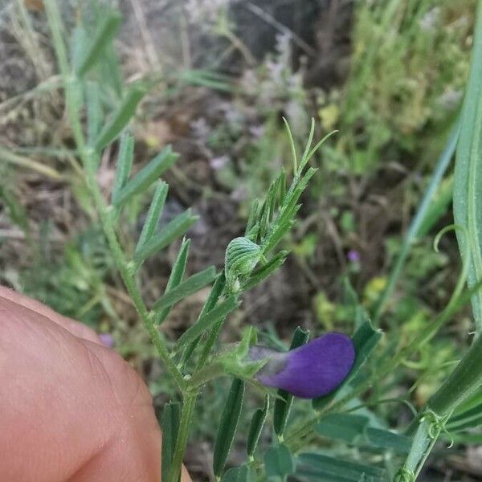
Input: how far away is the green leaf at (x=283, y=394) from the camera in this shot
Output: ~0.195 m
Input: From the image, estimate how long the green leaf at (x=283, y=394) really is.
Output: ~0.018 m
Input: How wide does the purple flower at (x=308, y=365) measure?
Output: ~0.008 m
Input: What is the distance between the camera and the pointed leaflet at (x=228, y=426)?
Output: ~0.199 m
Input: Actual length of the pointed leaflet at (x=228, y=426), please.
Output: ~0.017 m
